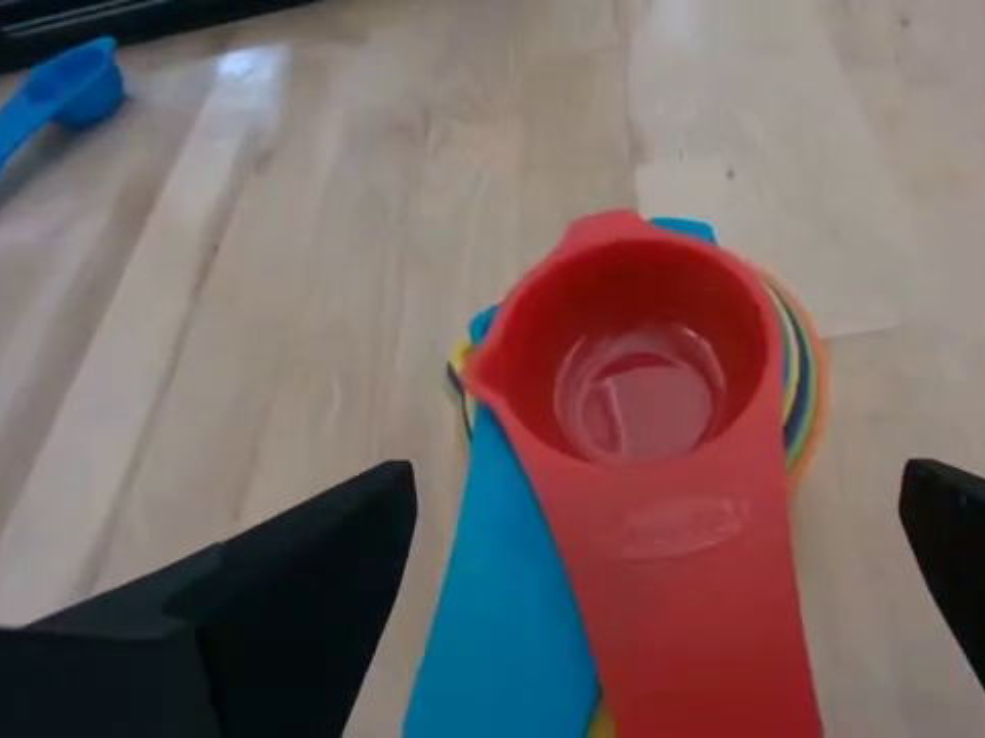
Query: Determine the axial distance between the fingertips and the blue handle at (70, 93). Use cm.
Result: About 29 centimetres
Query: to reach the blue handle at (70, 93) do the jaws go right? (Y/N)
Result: N
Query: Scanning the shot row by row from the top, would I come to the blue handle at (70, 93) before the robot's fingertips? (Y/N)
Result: Y
